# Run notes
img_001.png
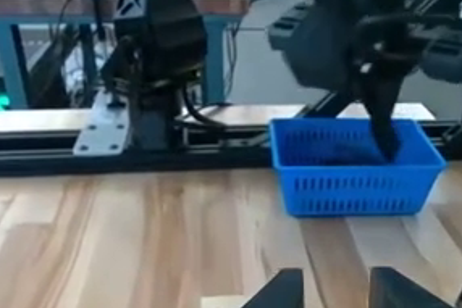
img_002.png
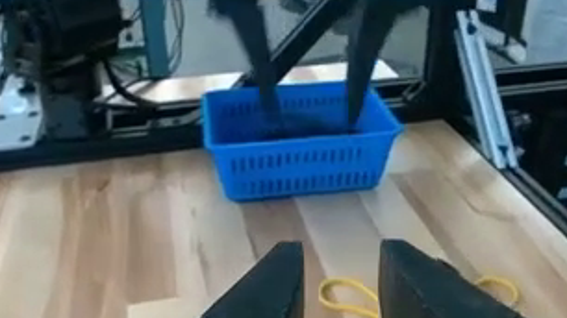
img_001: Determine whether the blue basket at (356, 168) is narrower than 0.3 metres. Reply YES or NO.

YES

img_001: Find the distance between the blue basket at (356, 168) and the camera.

The blue basket at (356, 168) has a depth from the camera of 0.451 metres.

